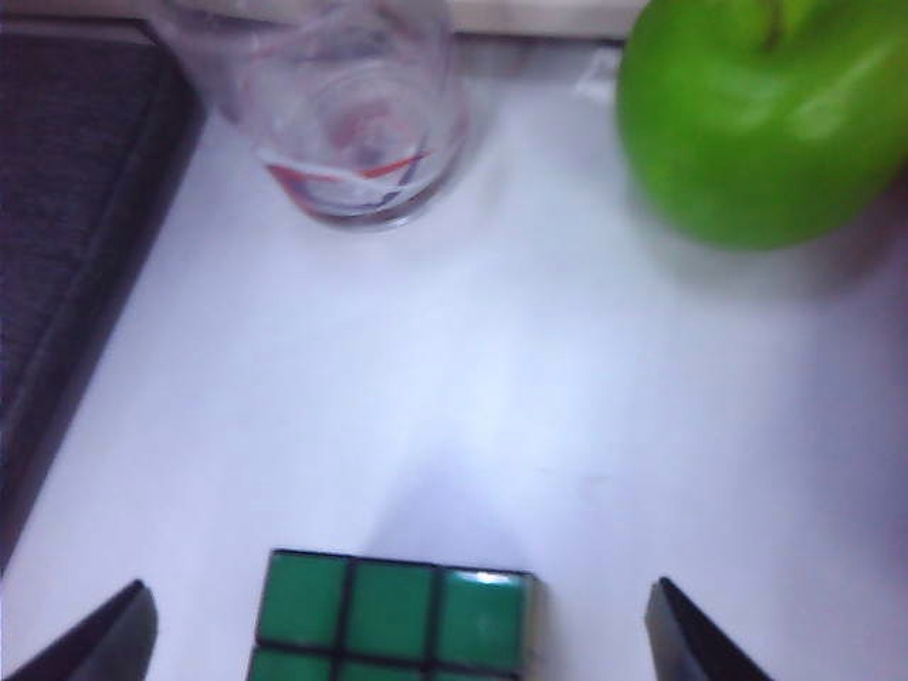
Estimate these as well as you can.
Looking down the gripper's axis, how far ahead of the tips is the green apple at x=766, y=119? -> around 4.0 in
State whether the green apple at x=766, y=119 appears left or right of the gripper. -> right
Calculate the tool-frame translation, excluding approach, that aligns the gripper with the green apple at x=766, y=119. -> right 3.2 in and up 1.8 in
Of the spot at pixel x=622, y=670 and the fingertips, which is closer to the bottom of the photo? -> the spot at pixel x=622, y=670
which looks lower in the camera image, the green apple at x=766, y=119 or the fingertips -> the fingertips
